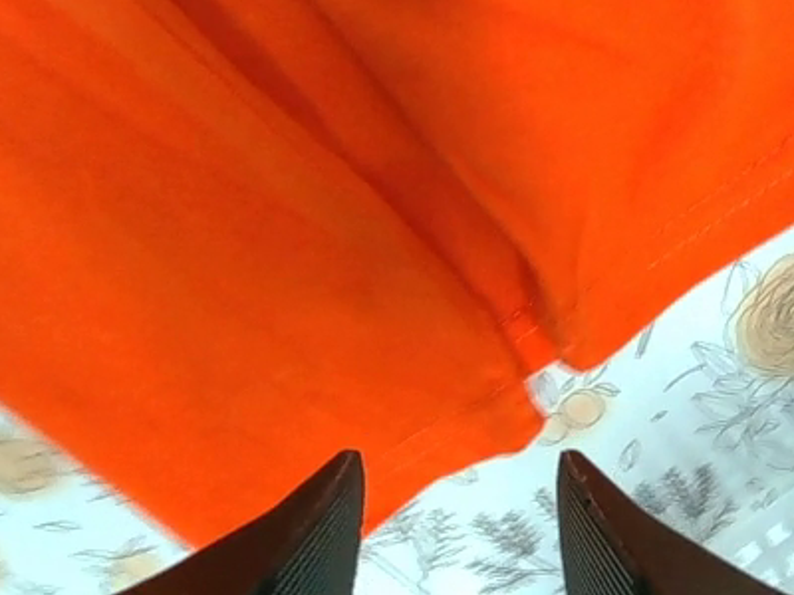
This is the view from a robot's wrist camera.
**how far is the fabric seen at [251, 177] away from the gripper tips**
I'd put it at 3.0 in.

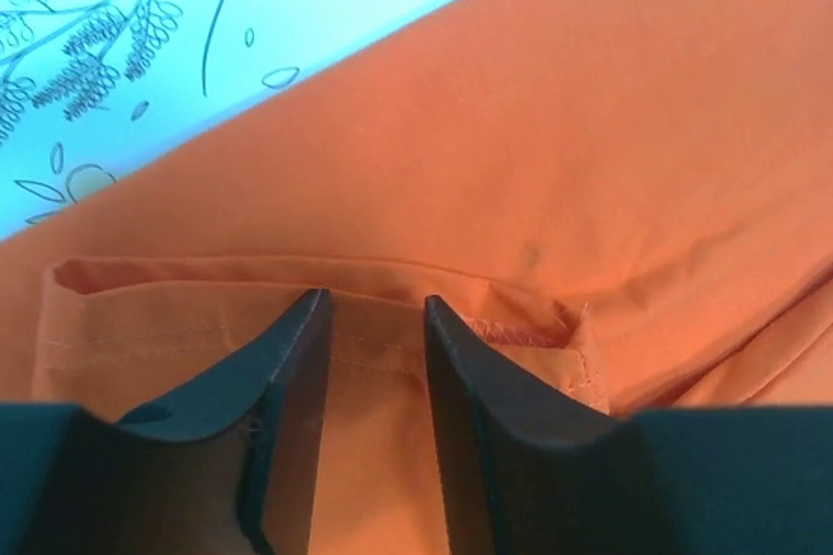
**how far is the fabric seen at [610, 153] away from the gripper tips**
I'd put it at 3.1 in.

